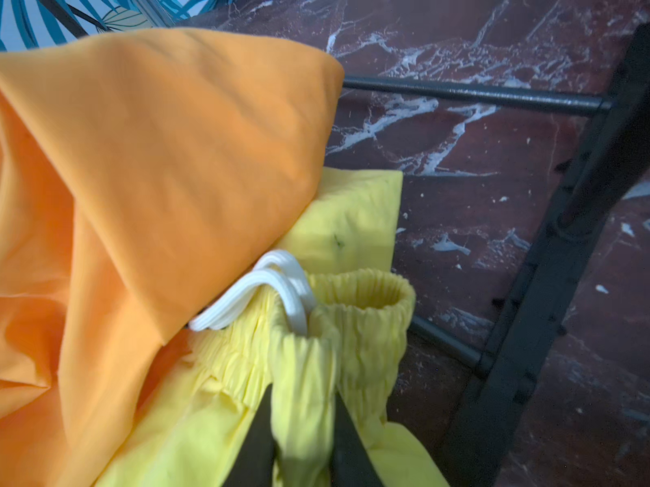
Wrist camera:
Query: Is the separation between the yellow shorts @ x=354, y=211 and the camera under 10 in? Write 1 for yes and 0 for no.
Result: 1
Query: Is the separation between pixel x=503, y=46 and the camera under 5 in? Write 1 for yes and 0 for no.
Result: 0
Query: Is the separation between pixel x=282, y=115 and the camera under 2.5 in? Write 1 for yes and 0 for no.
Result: 0
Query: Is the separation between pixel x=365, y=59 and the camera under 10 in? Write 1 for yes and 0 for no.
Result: 0
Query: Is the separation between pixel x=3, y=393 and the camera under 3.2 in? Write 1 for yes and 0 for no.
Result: 0
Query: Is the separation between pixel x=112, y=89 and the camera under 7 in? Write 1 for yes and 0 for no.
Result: 1
